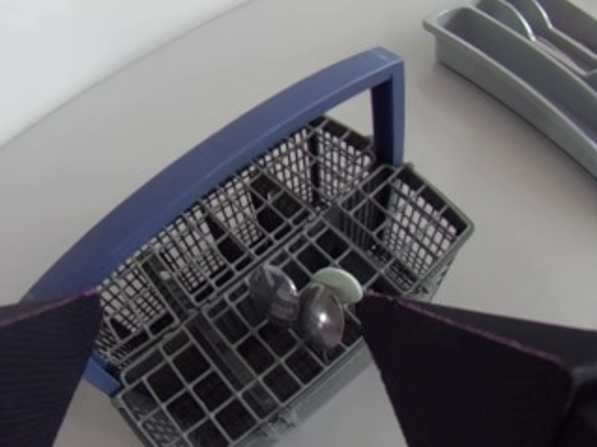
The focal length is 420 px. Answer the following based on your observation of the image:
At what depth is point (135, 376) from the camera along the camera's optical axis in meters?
0.21

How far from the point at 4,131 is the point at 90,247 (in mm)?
516

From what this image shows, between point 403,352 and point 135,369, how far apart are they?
164 mm

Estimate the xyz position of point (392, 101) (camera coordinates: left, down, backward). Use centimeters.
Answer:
(-5.1, -6.3, -21.5)

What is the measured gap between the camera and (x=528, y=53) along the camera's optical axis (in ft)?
1.45

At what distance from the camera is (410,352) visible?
0.09 metres

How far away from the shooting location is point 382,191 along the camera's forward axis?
261mm

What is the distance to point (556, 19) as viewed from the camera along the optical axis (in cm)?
52.7

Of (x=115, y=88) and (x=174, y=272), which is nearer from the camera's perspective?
(x=174, y=272)

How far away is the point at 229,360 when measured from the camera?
213 mm

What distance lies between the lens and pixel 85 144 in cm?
47.7

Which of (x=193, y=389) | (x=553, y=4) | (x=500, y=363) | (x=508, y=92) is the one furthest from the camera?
(x=553, y=4)

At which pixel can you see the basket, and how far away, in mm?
[195, 391], 206 mm

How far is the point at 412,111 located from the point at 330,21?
0.719 ft

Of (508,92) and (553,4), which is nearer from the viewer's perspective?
(508,92)

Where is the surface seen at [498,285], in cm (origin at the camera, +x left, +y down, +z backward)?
(-17.8, 5.5, -34.3)

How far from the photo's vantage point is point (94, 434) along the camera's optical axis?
0.29 m

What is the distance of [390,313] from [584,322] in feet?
1.07
